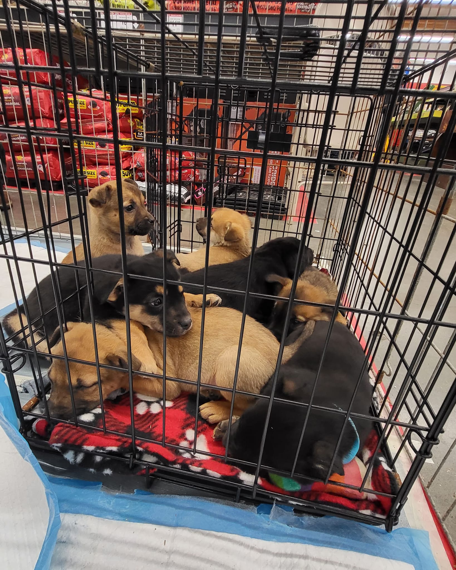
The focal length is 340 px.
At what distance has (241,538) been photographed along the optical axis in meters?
1.26

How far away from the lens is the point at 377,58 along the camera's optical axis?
5.52 feet

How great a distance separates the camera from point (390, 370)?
220 cm

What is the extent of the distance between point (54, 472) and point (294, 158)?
1.54 metres

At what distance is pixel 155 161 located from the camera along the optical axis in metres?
3.00

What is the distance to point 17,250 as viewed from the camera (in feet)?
10.3

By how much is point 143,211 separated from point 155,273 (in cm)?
136

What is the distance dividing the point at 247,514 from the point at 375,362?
1.51m

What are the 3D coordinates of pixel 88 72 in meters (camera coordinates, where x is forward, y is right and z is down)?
(0.91, -0.38, -0.58)

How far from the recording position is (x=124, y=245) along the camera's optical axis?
1058 mm

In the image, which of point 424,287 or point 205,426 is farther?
point 424,287

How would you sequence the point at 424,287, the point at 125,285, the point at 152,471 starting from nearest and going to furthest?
the point at 125,285 → the point at 152,471 → the point at 424,287

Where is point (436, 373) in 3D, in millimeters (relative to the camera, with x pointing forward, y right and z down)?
(1164, 721, 308)

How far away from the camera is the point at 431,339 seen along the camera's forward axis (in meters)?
1.11

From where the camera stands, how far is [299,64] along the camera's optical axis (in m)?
2.87

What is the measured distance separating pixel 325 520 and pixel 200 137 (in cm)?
261

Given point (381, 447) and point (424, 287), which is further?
point (424, 287)

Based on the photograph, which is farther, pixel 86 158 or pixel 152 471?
pixel 86 158

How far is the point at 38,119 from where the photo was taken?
5.32 m

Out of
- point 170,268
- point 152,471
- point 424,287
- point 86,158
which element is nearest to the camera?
point 152,471

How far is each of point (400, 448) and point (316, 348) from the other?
1.94 ft

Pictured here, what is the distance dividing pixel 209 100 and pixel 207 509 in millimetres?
4986

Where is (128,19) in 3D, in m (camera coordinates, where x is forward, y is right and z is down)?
(2.13, -0.63, -1.69)
